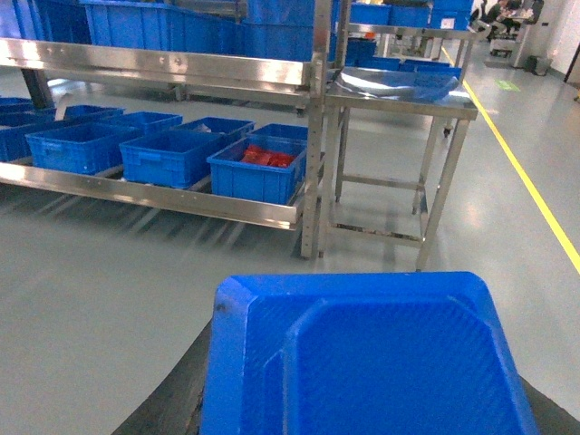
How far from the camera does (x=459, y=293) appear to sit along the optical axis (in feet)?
0.214

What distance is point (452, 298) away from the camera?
6.4cm

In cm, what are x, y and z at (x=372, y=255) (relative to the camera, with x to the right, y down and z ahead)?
(36.3, 14.2, 182.9)

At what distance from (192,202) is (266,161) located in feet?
1.353

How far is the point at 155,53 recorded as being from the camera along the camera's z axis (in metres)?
1.239

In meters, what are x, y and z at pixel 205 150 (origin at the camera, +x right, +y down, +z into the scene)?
(-0.443, -0.360, 1.730)

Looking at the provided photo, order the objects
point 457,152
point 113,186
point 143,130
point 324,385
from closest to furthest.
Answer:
point 324,385, point 457,152, point 113,186, point 143,130

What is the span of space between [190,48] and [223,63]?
34.7 centimetres

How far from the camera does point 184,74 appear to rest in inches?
49.38

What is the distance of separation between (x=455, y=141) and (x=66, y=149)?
1613mm

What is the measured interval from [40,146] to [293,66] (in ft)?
4.019

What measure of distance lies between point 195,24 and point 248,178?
64.4cm

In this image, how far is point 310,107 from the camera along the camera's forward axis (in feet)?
4.448

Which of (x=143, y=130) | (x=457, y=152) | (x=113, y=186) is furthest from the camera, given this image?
(x=143, y=130)

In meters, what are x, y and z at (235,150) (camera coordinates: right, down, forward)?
(-0.303, -0.361, 1.737)

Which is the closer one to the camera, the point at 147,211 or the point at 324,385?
the point at 324,385

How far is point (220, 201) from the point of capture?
5.002 feet

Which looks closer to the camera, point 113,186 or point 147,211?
point 113,186

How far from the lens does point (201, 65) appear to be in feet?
4.028

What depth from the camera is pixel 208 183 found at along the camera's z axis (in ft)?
5.456

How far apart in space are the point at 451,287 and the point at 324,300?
0.023 meters

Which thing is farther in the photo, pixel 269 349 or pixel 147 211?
pixel 147 211

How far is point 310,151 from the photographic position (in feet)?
4.767
